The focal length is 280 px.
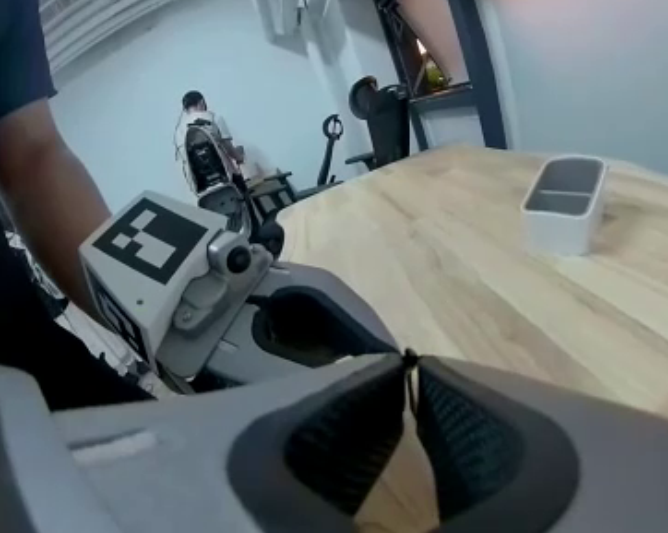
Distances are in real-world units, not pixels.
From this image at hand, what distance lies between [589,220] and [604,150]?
818 mm

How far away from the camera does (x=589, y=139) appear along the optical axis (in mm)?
652

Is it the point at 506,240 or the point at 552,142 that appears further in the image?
the point at 552,142

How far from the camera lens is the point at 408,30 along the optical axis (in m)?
1.510

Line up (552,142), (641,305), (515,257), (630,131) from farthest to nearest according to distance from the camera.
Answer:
(552,142) > (630,131) > (515,257) > (641,305)

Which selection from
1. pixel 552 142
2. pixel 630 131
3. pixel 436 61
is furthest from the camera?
pixel 436 61

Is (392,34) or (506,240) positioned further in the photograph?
(392,34)

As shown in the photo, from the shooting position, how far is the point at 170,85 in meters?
2.427

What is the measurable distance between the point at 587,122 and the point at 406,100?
32.45 inches

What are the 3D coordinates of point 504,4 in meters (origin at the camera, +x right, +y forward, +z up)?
(0.620, 0.658, 1.044)

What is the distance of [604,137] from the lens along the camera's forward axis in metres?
0.587

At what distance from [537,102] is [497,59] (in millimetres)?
297

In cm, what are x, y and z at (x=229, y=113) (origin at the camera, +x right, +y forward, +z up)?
(-112.5, 258.4, 148.1)

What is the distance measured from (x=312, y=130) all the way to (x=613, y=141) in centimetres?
262.8

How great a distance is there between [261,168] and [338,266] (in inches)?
103.75

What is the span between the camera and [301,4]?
1841 mm

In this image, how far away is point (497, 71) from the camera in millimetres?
914

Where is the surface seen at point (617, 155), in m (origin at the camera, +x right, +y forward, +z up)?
(0.943, 0.573, 0.349)

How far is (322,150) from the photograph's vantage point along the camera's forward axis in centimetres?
278.2

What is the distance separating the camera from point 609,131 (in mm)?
556

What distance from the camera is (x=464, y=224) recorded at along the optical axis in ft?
1.483

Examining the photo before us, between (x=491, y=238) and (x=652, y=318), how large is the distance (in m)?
0.253

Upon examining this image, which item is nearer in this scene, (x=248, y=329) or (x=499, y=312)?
(x=248, y=329)
